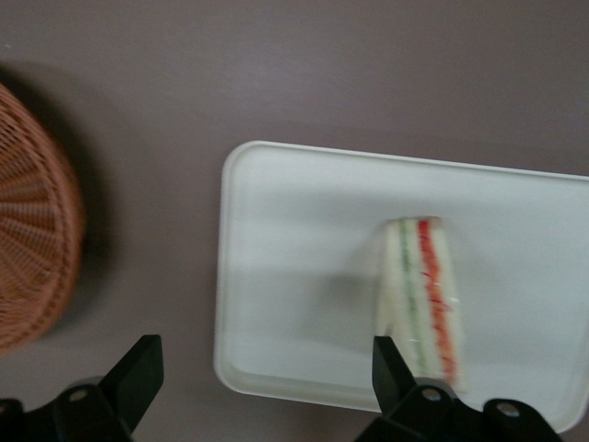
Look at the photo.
Query: Measure the basket located at (32, 249) to the sandwich located at (423, 296), straight line. (in inches) Roughly is fine.
Result: 15
Query: what is distance between the spot at pixel (191, 265) and the spot at pixel (322, 228)
(in inches) Roughly is fine.
Result: 5
Query: Checking: how far is the spot at pixel (369, 296) from the tray located at (303, 239) in inches? Roughly is fine.
Result: 3
Query: Tell me how far into the scene the basket located at (32, 249) sits, measured from the camera. (in inches) Roughly is fine.
Result: 14
Query: How much distance separates the camera from the tray located at (303, 239) in inches? Roughly is fine.
Result: 14
